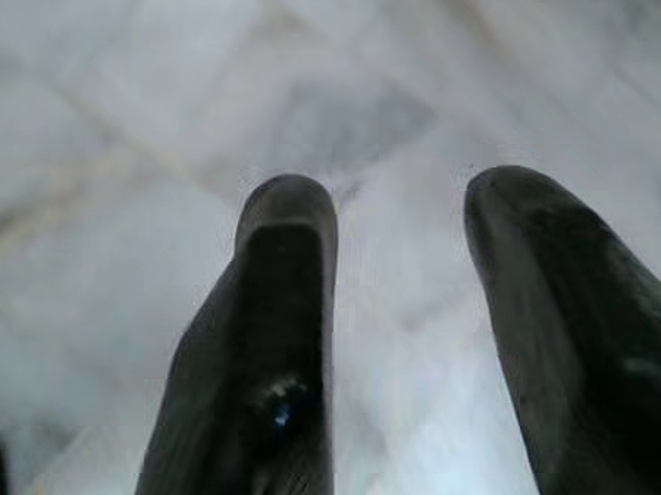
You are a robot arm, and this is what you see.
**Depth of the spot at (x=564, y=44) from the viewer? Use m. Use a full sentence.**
In camera coordinates, the spot at (x=564, y=44) has a depth of 0.771 m.

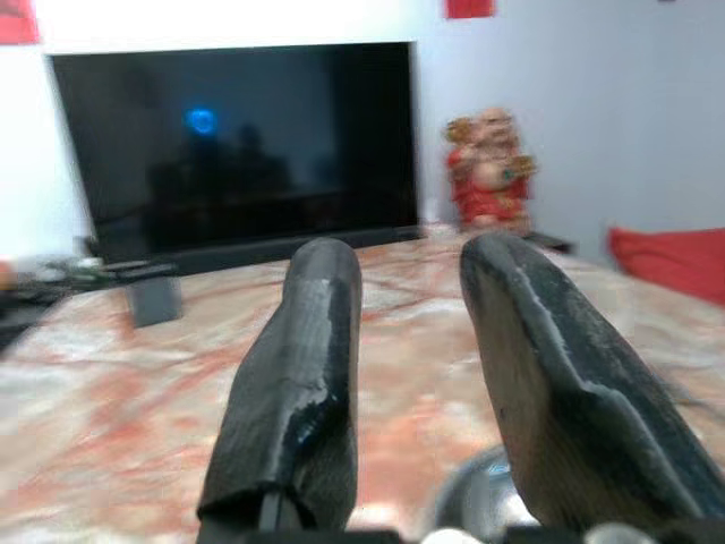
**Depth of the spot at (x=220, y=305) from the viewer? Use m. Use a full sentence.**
In camera coordinates, the spot at (x=220, y=305) has a depth of 0.722 m.

